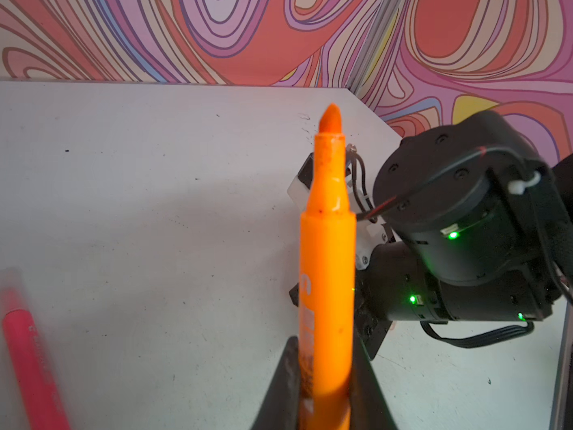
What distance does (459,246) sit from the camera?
0.402 ft

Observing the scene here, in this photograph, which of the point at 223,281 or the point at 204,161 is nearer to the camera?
the point at 223,281

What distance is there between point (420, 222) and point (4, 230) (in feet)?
1.13

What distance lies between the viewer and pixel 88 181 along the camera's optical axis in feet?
1.08

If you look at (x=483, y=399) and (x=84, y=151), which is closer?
(x=483, y=399)

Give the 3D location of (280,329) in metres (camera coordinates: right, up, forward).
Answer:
(-0.004, -0.107, 0.284)

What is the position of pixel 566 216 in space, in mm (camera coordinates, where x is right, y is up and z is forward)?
(135, -1, 115)

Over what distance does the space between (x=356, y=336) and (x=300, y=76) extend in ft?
2.37

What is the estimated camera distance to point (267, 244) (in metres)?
0.35

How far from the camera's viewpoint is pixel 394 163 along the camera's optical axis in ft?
0.49

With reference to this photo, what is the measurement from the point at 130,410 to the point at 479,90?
77.8 centimetres

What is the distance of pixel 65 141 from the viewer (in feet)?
1.17

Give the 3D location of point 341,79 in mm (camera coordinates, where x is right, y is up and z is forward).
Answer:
(172, 390, 803)

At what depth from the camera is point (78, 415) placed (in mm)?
211

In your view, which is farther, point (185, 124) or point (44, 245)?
point (185, 124)

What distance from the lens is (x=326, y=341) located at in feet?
0.22

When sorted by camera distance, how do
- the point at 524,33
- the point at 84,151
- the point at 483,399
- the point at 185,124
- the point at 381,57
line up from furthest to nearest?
the point at 381,57
the point at 524,33
the point at 185,124
the point at 84,151
the point at 483,399

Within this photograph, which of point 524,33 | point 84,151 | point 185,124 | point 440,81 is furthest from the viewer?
point 440,81

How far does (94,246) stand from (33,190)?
0.09 meters

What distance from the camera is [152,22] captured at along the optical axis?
458 millimetres

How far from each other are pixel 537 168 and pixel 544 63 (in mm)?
614

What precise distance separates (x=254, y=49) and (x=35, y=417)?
598 millimetres

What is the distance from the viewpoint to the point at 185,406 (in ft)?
0.75
